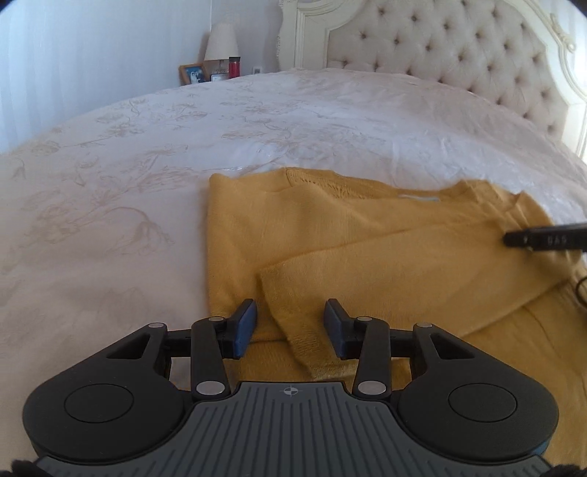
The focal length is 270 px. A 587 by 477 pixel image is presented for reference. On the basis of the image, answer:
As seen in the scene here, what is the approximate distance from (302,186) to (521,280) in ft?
0.662

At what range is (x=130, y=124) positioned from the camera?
0.397 metres

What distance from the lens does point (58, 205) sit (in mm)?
205

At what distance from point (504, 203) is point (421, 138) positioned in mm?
241

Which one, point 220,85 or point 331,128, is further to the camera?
point 220,85

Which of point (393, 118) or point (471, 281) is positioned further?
point (393, 118)

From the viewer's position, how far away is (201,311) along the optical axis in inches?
5.21

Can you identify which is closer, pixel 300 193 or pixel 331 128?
pixel 300 193

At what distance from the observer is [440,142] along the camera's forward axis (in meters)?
0.460

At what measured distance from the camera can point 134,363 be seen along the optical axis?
0.210 ft

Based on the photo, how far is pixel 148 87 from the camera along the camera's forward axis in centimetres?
111.1

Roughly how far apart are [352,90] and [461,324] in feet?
2.841

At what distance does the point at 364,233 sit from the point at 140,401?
0.174 meters

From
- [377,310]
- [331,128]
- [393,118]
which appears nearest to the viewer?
[377,310]

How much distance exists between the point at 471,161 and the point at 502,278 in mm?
346

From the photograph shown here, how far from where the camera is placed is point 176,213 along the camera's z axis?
0.201 meters

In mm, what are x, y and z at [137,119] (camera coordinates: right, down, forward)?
(-288, -238, 416)

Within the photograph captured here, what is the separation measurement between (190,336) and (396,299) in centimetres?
11.1

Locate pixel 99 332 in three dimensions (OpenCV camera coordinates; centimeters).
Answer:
(-9.9, 4.5, 11.0)

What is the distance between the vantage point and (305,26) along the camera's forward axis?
1063 millimetres

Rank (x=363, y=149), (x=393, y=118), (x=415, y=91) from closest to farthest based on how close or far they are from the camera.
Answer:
(x=363, y=149) → (x=393, y=118) → (x=415, y=91)

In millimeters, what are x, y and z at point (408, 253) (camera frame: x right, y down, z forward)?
(81, 6, 176)

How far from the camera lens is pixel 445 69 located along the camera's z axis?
0.898 meters
